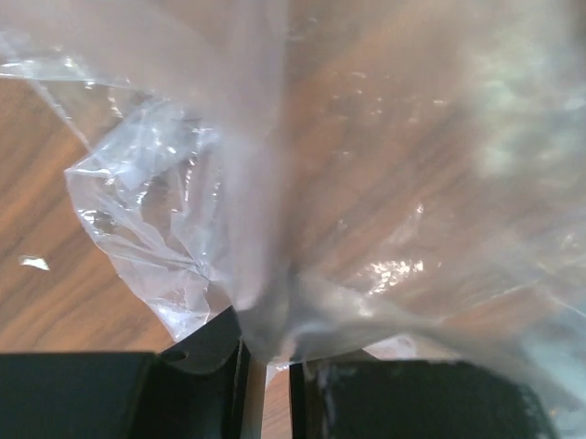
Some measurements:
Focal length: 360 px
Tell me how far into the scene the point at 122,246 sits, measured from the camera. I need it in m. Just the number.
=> 0.129
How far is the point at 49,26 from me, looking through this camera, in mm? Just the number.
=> 85
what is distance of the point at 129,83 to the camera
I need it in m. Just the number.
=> 0.096
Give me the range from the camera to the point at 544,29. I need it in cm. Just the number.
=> 9.6
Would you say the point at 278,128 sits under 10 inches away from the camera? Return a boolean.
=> true
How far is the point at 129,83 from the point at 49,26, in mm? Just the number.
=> 20
